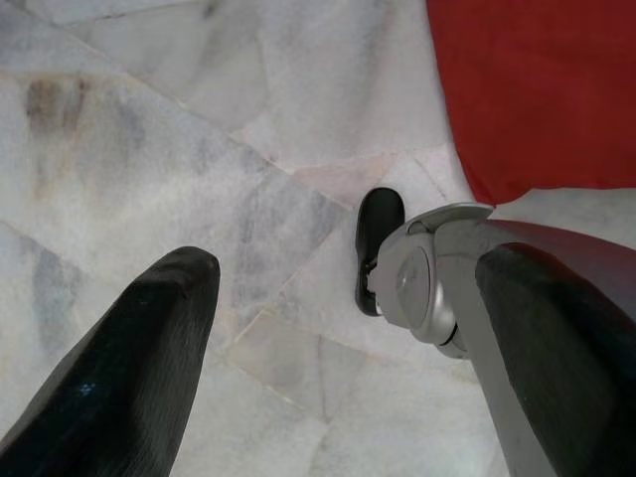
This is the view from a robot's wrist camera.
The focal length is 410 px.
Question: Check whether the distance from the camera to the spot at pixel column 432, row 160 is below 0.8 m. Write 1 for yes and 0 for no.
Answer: 1

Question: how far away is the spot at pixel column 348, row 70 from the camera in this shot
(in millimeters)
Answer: 588 mm

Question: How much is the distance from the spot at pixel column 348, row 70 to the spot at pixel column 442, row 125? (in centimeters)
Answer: 16.0 cm

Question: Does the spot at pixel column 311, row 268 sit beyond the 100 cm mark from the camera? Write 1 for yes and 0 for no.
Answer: 0

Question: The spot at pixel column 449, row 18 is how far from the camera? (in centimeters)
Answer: 52.7 cm

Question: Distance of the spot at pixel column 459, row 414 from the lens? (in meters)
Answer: 0.630 m

